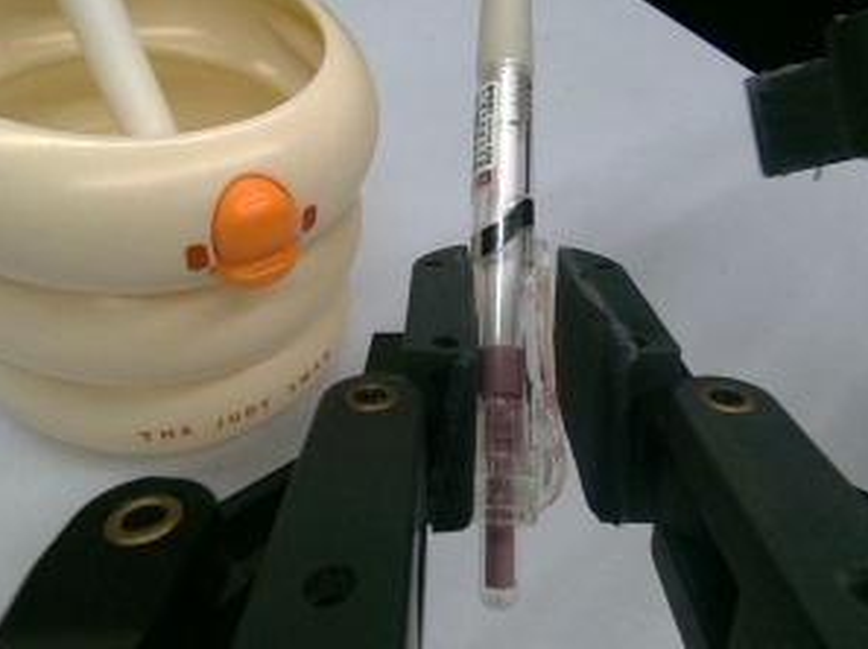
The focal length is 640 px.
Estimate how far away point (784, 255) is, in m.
0.300
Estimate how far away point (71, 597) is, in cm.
5.0
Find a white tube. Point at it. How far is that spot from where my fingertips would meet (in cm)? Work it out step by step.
Where the fingertips would meet: at (527, 334), depth ≈ 11.2 cm
White tube: at (106, 13), depth ≈ 13.7 cm
Ahead = object depth − fingertip depth = 13.7 − 11.2 = 2.5 cm
Right of the fingertips ≈ -8.9 cm
Down from the fingertips ≈ -6.8 cm
Total distance = √(ahead² + right² + down²) = √(2.5² + (-8.9)² + (-6.8)²) = 11.5 cm
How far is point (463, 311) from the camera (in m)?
0.085
